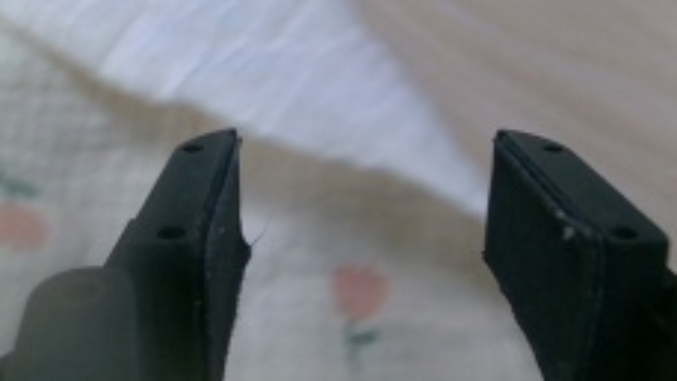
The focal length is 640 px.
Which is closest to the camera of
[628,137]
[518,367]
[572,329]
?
[572,329]

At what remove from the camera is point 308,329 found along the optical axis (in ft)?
0.552

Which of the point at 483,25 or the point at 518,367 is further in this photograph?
the point at 483,25

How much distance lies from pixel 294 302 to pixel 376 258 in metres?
0.025

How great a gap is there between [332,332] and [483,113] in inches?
3.00

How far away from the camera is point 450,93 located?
191mm

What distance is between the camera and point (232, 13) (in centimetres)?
20.1

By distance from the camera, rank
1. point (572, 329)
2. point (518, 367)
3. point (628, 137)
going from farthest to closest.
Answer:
point (628, 137) → point (518, 367) → point (572, 329)

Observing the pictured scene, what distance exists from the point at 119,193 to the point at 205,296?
4.57 inches

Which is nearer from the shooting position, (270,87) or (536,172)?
(536,172)

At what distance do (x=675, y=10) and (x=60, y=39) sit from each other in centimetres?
19.3

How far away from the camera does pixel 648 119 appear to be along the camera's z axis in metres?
0.188

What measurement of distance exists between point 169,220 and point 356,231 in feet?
0.335

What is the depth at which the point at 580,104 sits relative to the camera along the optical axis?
189 millimetres

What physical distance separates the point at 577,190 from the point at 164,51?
0.483 ft

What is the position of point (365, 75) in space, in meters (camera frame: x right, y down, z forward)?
(0.008, -0.035, 0.193)

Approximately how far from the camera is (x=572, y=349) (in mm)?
80

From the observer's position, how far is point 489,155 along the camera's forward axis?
0.604 feet

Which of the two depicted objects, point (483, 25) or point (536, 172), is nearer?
point (536, 172)

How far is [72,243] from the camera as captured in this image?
0.175 metres

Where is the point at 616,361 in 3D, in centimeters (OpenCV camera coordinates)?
(3.2, 2.0, 7.8)

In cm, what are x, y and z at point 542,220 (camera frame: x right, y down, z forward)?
(2.7, 0.4, 8.7)

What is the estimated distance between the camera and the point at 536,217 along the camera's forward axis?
8.9cm
